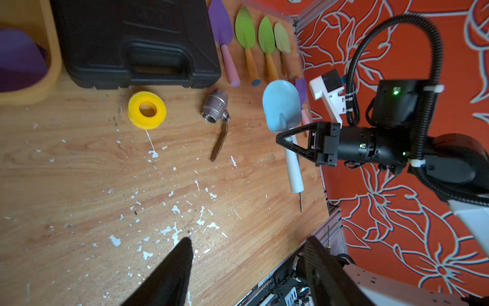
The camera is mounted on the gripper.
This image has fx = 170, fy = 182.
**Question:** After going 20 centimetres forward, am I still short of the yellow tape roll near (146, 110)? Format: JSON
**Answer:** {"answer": true}

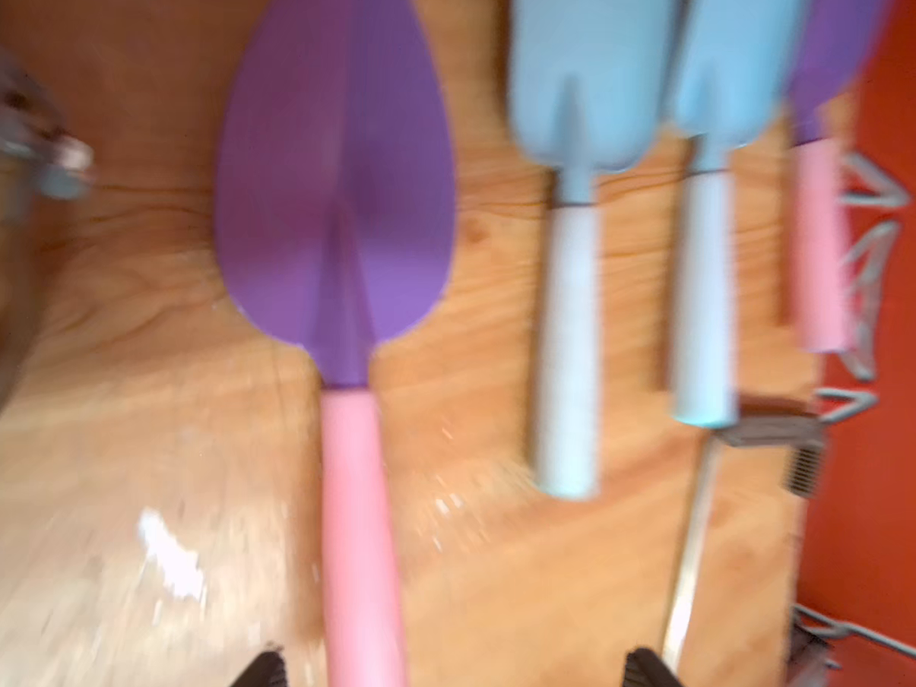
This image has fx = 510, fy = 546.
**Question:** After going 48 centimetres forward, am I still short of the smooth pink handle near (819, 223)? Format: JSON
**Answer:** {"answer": false}

